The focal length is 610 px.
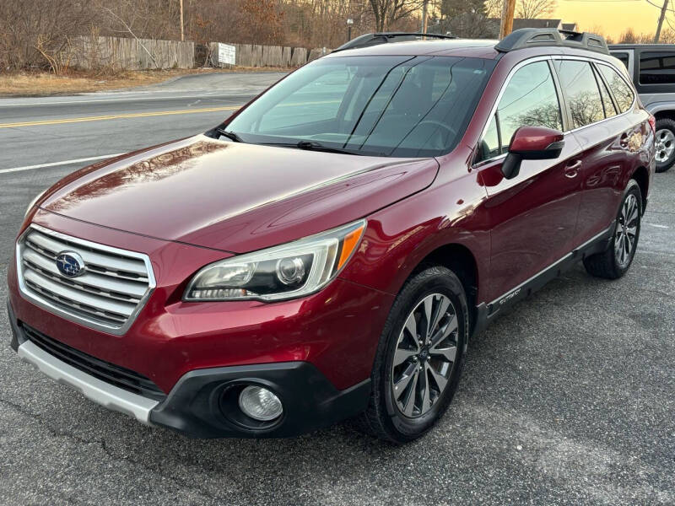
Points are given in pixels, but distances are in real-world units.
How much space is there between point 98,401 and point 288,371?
756 millimetres

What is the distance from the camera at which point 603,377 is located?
3.46 meters

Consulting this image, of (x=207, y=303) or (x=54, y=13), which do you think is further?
(x=54, y=13)

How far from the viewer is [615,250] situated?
4.80m

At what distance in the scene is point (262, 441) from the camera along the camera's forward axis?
109 inches

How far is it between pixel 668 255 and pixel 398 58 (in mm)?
3545

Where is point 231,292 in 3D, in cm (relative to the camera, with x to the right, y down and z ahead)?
(-38, 14, 217)

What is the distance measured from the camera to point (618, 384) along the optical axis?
3.38 m

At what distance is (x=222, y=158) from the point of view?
312 cm

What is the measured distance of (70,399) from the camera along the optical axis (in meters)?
3.06

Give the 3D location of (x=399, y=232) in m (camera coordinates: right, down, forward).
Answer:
(0.25, -0.08, 2.42)

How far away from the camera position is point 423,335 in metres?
2.68

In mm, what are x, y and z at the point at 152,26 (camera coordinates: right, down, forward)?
(-11735, -14355, 38719)

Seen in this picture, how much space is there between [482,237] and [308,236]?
1.07m

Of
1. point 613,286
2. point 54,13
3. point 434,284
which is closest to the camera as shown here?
point 434,284

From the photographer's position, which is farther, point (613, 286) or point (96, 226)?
point (613, 286)

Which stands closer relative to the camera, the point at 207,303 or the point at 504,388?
the point at 207,303

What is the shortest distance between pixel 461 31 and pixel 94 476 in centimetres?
7889

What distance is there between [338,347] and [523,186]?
1.58 m

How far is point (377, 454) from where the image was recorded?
2.69m

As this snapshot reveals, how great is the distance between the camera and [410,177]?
105 inches

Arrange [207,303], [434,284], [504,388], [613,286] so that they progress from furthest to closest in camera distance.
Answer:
[613,286] → [504,388] → [434,284] → [207,303]

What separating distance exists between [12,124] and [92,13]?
18266 millimetres
